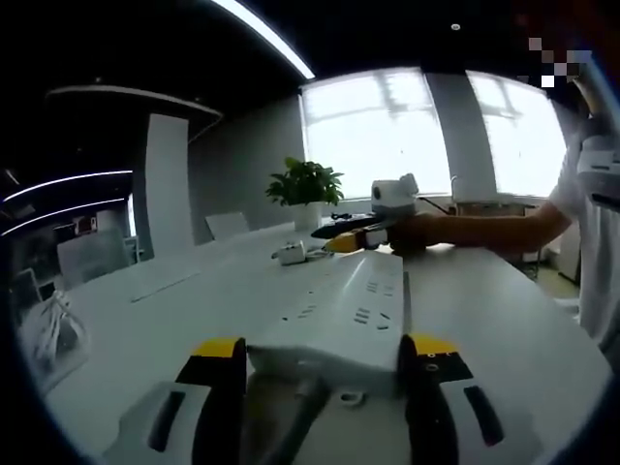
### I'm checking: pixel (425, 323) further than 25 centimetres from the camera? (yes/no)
no

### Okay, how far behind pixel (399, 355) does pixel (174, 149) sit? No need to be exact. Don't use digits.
one hundred ninety-nine centimetres

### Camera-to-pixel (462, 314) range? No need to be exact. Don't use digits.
fourteen centimetres

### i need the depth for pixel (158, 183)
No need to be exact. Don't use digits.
one hundred ninety-four centimetres

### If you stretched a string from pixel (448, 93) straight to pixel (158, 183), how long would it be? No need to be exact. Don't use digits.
three hundred eighty-three centimetres

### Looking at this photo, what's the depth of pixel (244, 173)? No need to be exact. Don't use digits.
two hundred seventy-three centimetres

